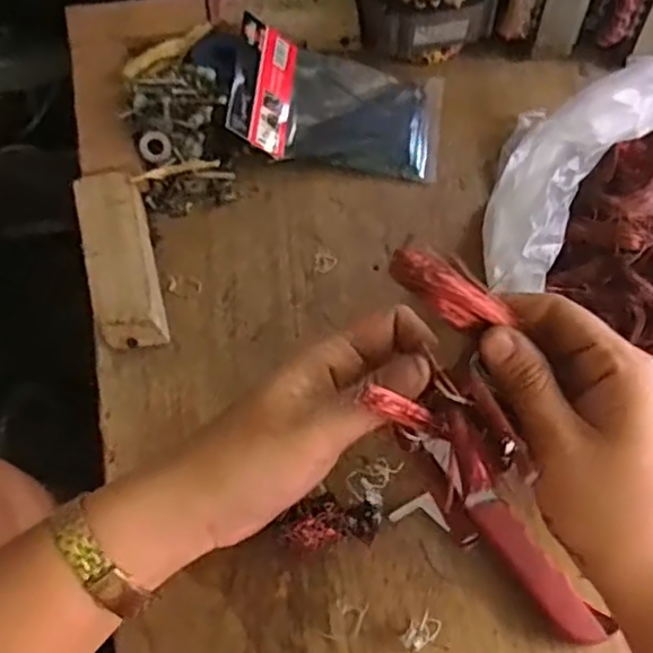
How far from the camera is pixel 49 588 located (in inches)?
10.66

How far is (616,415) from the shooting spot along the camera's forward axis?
0.806ft

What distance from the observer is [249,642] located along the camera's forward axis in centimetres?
42.2

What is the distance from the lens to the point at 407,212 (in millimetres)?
556

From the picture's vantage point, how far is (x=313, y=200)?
563 mm

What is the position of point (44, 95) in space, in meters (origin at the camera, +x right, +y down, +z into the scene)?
(-0.263, -0.216, 0.745)

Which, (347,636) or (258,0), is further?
(258,0)

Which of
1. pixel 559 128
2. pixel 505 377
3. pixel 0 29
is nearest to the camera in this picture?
pixel 505 377

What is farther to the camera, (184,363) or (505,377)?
(184,363)

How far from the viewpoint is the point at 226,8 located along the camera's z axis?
1.978 feet

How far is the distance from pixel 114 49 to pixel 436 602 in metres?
0.472

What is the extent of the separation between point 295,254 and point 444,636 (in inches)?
11.56

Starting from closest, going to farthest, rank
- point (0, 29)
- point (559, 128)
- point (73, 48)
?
point (559, 128)
point (73, 48)
point (0, 29)

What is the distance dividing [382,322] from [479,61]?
1.341ft

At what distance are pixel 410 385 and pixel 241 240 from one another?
0.312 m

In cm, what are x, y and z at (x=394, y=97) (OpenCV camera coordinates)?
(5.8, -18.2, 58.8)

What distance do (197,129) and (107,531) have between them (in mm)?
355

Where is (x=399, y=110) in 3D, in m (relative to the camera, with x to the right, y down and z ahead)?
(0.061, -0.171, 0.583)

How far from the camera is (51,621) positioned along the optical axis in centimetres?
27.0

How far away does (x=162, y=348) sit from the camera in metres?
0.516

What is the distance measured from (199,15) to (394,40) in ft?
0.506

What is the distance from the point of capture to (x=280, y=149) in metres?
0.569

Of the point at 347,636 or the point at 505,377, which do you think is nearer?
the point at 505,377
